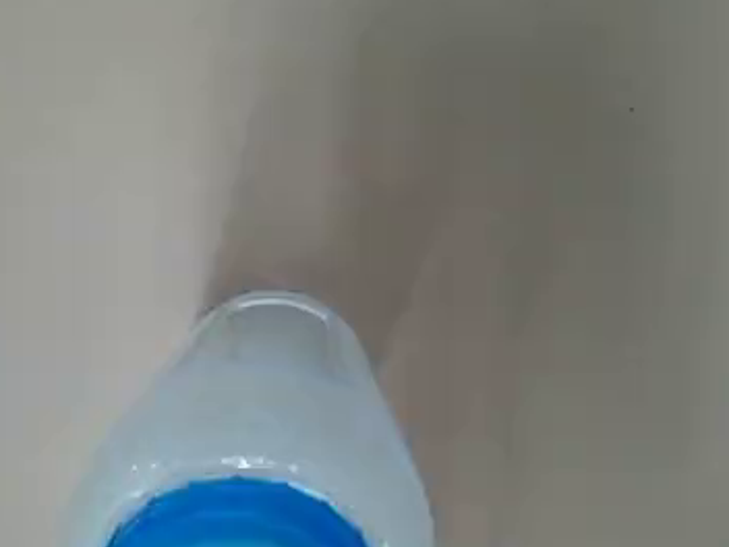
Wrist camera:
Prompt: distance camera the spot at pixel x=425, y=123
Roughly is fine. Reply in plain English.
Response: Its depth is about 37 cm.

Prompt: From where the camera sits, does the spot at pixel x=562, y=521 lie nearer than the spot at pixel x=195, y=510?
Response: No.

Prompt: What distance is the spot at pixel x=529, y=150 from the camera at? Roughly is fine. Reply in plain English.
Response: About 38 cm from the camera.

